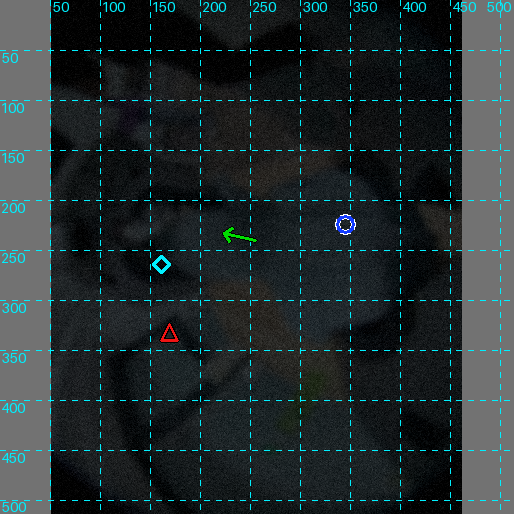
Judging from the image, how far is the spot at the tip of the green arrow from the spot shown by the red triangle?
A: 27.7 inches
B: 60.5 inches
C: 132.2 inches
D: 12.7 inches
B
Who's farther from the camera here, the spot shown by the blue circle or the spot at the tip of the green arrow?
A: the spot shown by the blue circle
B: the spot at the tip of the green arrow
B
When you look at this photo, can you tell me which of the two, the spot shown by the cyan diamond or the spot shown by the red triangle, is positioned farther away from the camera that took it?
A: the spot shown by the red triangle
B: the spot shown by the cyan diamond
A
